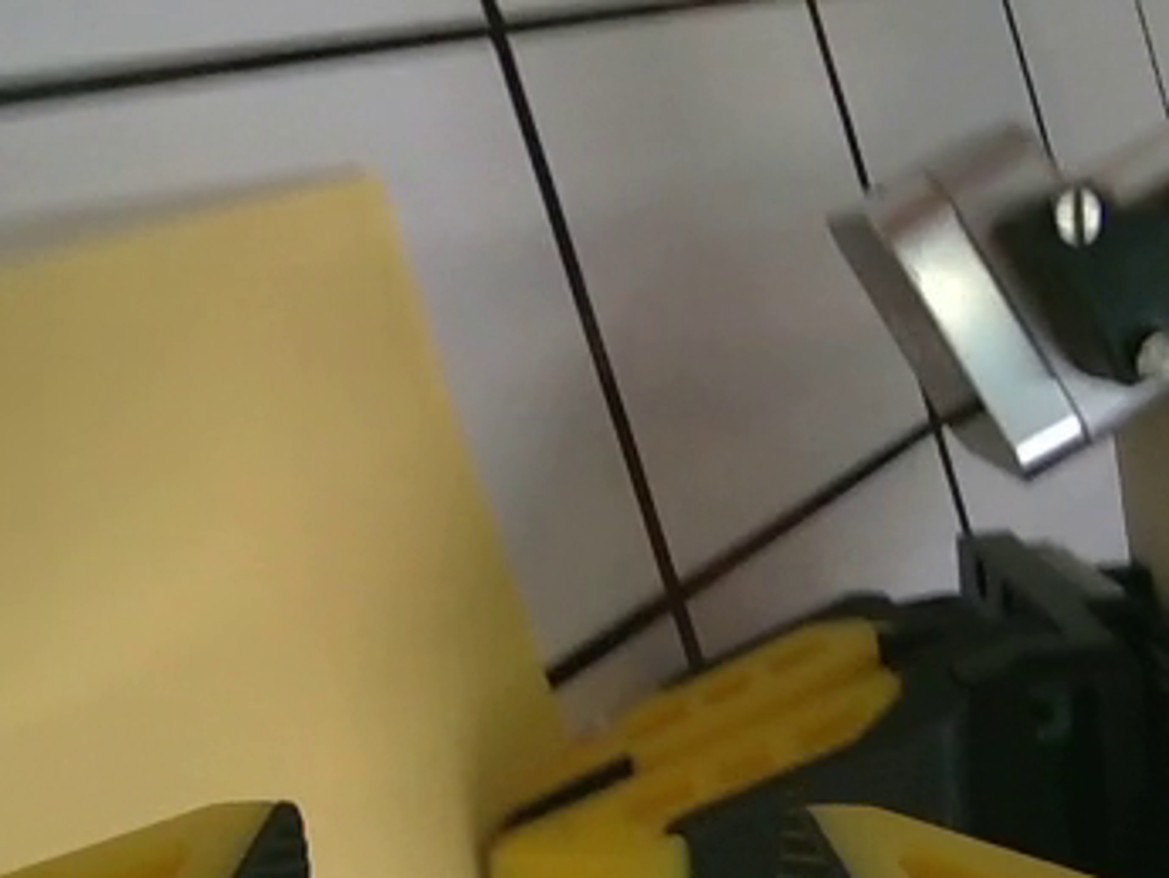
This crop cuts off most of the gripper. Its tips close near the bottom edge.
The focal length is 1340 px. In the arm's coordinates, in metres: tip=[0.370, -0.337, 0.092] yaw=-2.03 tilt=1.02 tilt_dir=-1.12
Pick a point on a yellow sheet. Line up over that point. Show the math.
Yellow sheet: pixel (120, 527)
Going straight down, the gripper lands at: (38, 825)
Error right in the picture ≈ 0.006 m
Error up in the picture ≈ 0.034 m
Picture right, in the arm's axes = (cos(yaw), sin(yaw)) = (cos(-2.03), sin(-2.03)) = (-0.443, -0.896)
Picture up, in the arm's axes = (-sin(yaw), cos(yaw)) = (0.896, -0.443)
Move = error right * picture right + error up * picture up = 0.006 * (-0.443, -0.896) + 0.034 * (0.896, -0.443) = (0.028, -0.020) m
Target = tip + move = (0.370, -0.337) + (0.028, -0.020) = (0.398, -0.357) m
Distance to move = sqrt(0.028^2 + (-0.020)^2) = 0.034 m
Lined up already (within 0.02 m)? 0.034 >= 0.02, so no
